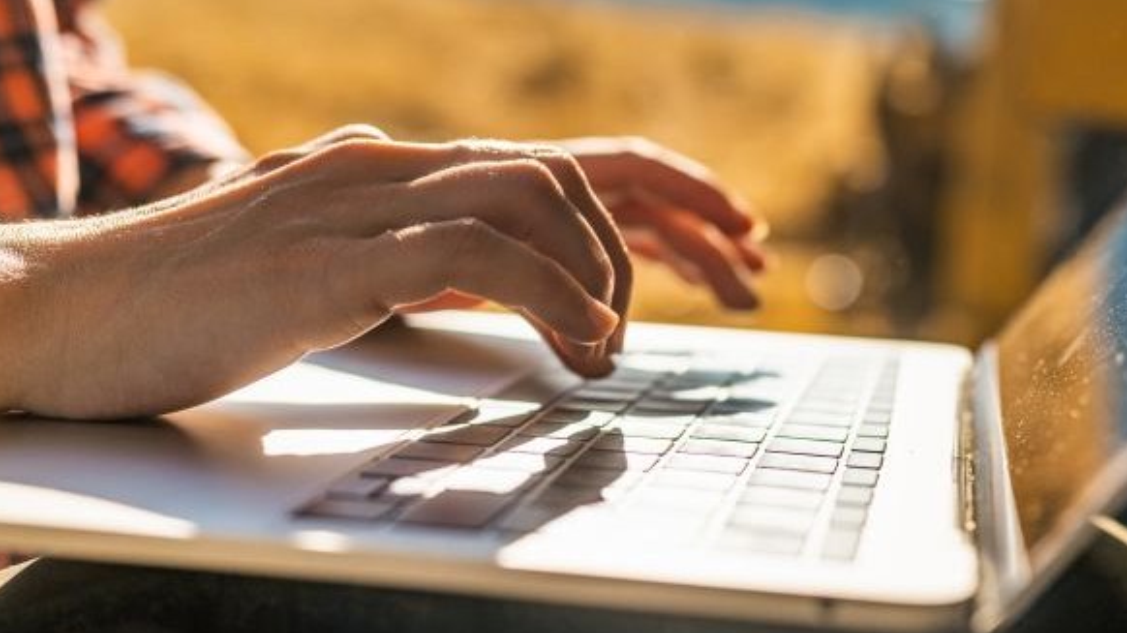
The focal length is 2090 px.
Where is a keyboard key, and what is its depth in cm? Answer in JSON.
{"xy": [457, 510], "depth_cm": 63.6}
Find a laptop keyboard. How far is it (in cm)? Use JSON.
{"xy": [653, 457], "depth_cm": 71.1}
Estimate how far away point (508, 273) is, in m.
0.698
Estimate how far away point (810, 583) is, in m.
0.589
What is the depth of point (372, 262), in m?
0.701
